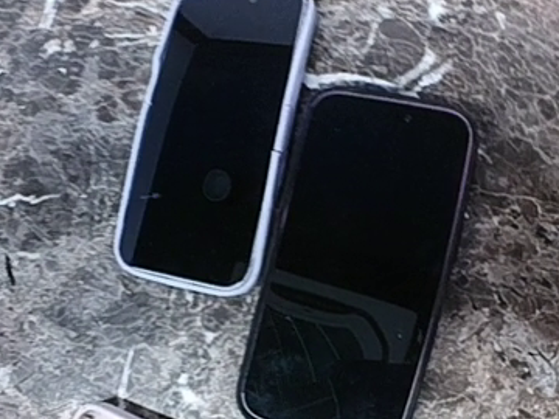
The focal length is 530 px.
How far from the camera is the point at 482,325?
0.672ft

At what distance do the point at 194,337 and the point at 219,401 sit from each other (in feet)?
0.104

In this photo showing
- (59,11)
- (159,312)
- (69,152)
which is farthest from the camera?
(59,11)

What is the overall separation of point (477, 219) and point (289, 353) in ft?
0.317

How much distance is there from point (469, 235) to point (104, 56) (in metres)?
0.216

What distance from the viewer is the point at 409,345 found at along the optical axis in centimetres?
20.1

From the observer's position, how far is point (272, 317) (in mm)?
220

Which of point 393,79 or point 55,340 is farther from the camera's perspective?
point 55,340

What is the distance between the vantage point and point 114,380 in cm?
24.7

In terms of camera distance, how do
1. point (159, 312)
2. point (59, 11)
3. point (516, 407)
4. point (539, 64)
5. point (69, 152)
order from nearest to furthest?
1. point (516, 407)
2. point (539, 64)
3. point (159, 312)
4. point (69, 152)
5. point (59, 11)

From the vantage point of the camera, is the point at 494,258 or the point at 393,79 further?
the point at 393,79

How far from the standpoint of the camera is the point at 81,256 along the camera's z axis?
0.872 ft

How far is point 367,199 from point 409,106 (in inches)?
1.71

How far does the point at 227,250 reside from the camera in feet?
0.754

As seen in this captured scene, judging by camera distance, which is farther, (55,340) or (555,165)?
(55,340)

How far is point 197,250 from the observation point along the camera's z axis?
234 mm

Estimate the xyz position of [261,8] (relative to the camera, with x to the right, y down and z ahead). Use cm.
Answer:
(-0.8, -9.8, 24.6)

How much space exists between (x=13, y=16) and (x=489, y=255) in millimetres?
328

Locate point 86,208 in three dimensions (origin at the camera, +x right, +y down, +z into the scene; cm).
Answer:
(-10.2, -0.2, 27.0)

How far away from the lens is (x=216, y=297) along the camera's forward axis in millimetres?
240

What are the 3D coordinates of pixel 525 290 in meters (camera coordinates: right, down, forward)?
(0.102, 0.031, 0.202)

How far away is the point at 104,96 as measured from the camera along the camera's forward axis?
281 millimetres

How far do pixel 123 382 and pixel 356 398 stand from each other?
117 mm
